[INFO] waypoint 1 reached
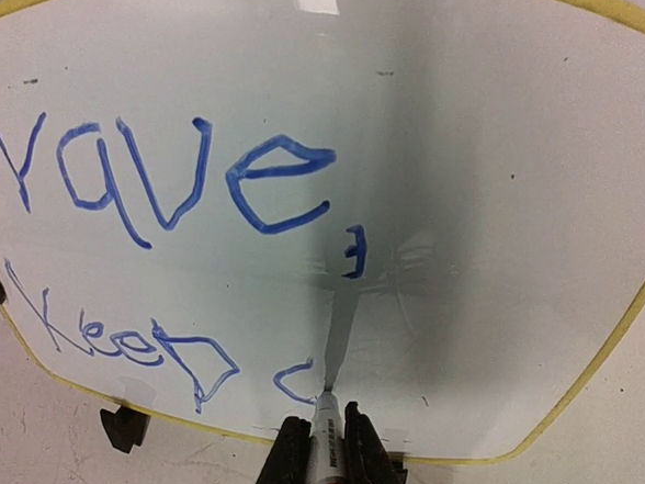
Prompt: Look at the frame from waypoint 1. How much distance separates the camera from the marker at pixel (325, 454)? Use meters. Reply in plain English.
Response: The depth of the marker at pixel (325, 454) is 0.075 meters.

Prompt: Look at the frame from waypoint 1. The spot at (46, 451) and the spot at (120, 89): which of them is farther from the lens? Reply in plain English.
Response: From the camera's viewpoint, the farther of the spot at (46, 451) and the spot at (120, 89) is the spot at (46, 451).

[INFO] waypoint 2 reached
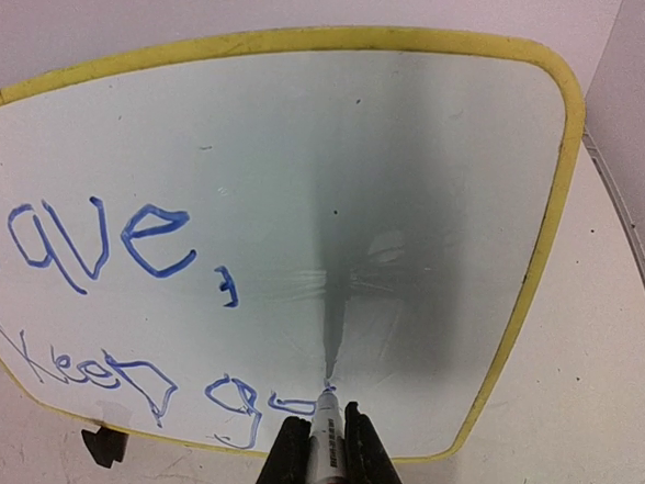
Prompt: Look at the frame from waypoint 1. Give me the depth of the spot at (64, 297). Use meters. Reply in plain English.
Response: The spot at (64, 297) appears at a camera distance of 0.140 meters.

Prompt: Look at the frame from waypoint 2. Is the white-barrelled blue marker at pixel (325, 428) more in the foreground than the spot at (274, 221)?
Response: Yes.

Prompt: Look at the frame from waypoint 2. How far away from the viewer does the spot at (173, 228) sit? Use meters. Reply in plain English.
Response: Measured from the camera, the spot at (173, 228) is 0.112 meters away.

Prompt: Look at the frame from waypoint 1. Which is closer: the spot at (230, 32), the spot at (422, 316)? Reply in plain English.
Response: Measured from the camera, the closer of the spot at (230, 32) and the spot at (422, 316) is the spot at (230, 32).

